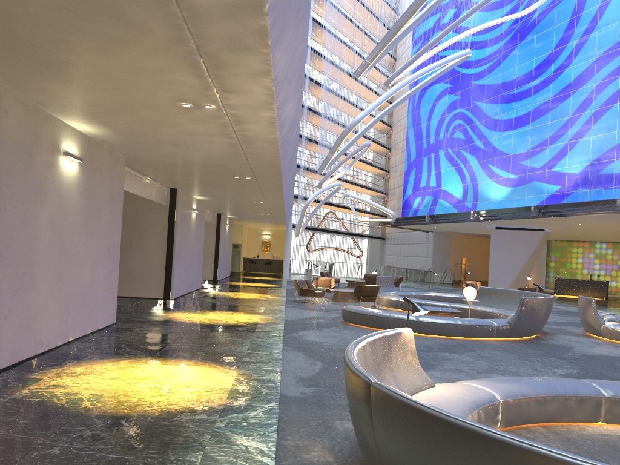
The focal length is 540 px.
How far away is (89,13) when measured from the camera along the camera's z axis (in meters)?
4.18

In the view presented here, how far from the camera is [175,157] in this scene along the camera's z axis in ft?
35.3

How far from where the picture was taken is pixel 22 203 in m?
6.96

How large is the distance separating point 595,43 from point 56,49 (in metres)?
27.6

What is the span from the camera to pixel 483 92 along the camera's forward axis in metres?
33.8

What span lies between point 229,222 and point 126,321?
19261mm

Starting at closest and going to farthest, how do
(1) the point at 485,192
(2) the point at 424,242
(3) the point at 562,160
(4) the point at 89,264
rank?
(4) the point at 89,264 → (3) the point at 562,160 → (1) the point at 485,192 → (2) the point at 424,242

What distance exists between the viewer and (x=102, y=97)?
6618mm

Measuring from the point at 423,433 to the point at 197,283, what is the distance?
1898 cm

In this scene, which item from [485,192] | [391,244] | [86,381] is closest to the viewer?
[86,381]

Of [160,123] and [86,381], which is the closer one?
[86,381]

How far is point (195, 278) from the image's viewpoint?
2042cm

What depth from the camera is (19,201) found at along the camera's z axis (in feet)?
22.6

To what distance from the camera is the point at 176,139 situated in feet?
29.4

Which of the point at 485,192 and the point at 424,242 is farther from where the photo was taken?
the point at 424,242

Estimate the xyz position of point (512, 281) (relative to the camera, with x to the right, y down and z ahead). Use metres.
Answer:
(12.72, 1.95, 33.69)

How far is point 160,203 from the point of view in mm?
15714

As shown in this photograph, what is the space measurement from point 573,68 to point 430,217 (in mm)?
12369

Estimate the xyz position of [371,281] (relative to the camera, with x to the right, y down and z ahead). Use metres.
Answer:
(3.01, 1.52, 26.32)

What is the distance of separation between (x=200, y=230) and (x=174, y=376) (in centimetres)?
1451

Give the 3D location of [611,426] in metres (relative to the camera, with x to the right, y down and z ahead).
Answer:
(3.29, 1.91, 5.85)

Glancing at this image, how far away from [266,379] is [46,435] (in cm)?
299

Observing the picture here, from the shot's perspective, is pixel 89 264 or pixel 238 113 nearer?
pixel 238 113
